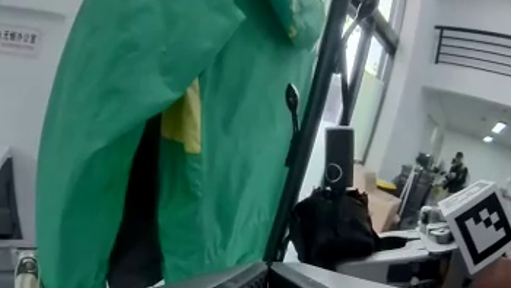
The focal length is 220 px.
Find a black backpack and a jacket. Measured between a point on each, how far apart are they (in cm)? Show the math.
Black backpack: pixel (333, 220), depth ≈ 23.1 cm
Jacket: pixel (171, 120), depth ≈ 25.1 cm
Offset in the image plane ≈ 21.8 cm
Depth offset = 25.1 − 23.1 = 2.0 cm
Distance = √(offset in the image plane² + depth offset²) = √(21.8² + 2.0²) = 21.9 cm
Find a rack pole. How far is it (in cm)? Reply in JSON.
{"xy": [311, 126], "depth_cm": 28.2}
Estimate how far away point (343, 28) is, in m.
0.253
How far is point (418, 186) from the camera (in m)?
2.785
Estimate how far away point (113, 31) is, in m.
0.145
